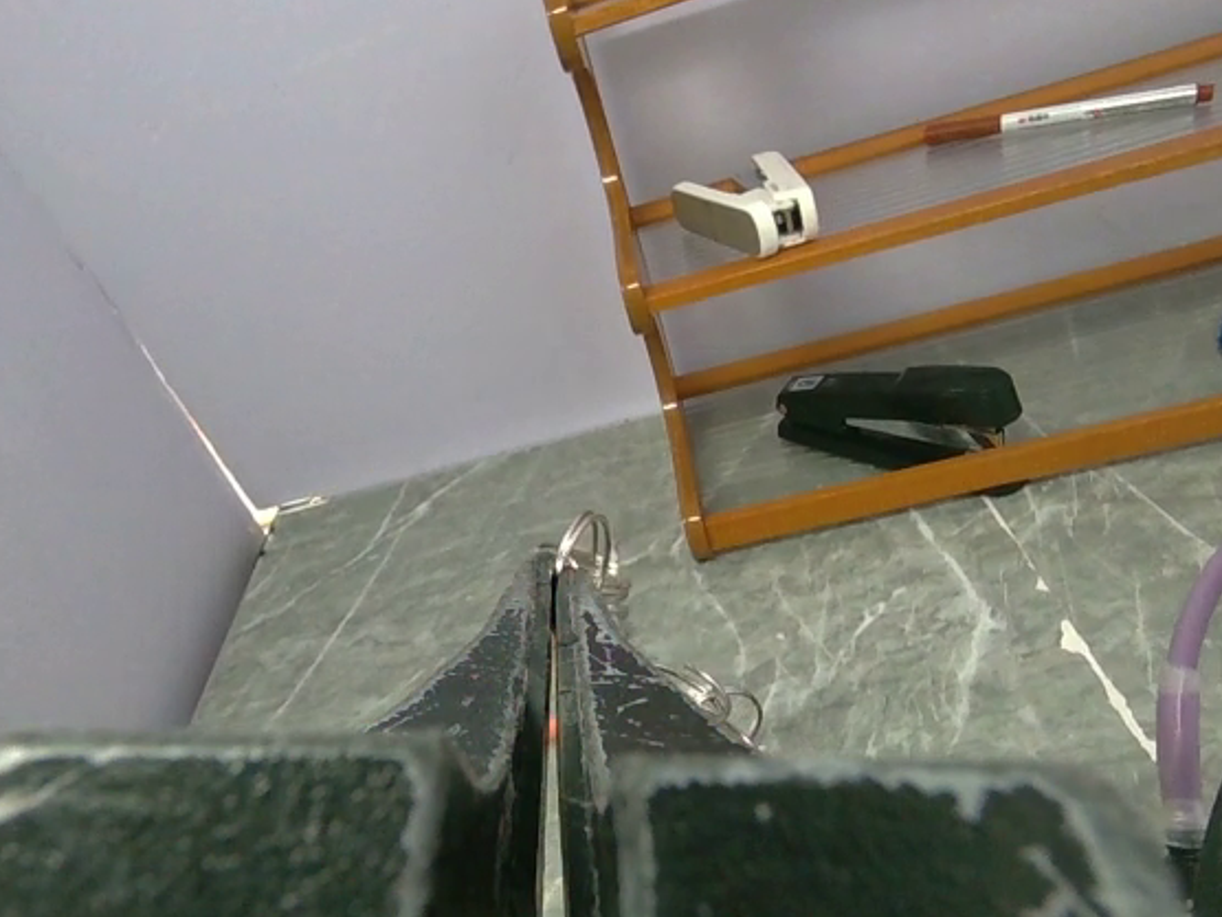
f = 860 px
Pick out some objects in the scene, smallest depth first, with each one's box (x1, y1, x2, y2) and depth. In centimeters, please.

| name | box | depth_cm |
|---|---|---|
| white hole punch | [673, 152, 820, 259] | 44.3 |
| white marker | [923, 84, 1213, 145] | 45.3 |
| black stapler | [778, 365, 1022, 471] | 53.6 |

